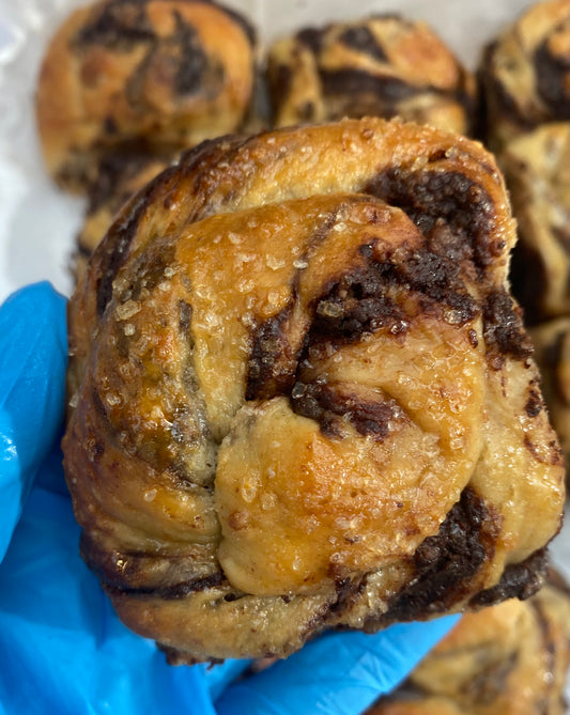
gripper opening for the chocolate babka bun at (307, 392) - 95 mm
